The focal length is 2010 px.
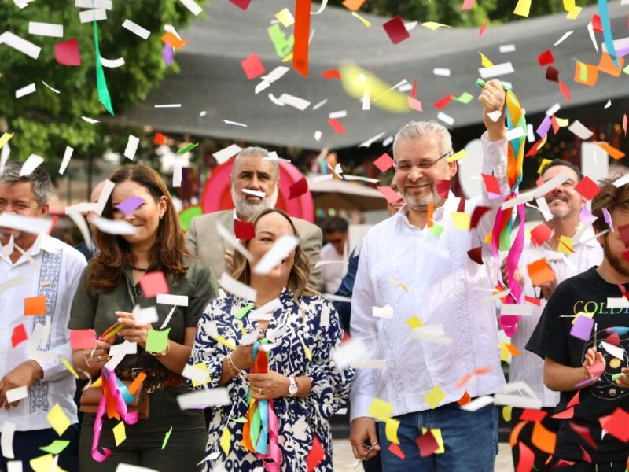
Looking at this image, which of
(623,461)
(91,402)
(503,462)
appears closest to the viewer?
(623,461)

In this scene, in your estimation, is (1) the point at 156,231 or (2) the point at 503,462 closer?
(1) the point at 156,231

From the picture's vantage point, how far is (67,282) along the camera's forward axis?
8657 millimetres

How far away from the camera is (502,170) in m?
7.06

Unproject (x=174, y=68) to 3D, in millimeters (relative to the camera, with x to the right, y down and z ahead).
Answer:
(-1475, -1764, 21092)

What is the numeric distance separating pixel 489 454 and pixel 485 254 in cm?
77

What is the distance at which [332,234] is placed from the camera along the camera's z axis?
66.2ft

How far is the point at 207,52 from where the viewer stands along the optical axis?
69.5 feet

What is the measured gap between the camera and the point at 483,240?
7.47 meters

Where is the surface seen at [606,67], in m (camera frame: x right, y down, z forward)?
(1.48, -0.85, 10.15)

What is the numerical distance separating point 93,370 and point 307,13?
1.62m

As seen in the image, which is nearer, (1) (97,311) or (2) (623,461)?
(2) (623,461)

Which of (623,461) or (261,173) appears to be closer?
(623,461)

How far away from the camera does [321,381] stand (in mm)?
7379

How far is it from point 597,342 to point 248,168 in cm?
330

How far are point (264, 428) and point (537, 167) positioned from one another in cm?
1114

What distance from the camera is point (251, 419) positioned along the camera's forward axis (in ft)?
23.8

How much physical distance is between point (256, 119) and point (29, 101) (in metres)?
2.45

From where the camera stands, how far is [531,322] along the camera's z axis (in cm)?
927

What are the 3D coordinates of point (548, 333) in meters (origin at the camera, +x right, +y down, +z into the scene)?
(0.80, 0.34, 6.91)

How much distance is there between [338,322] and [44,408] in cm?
151

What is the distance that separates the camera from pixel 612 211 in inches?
268

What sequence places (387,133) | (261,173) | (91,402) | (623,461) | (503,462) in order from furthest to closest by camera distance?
(387,133), (503,462), (261,173), (91,402), (623,461)
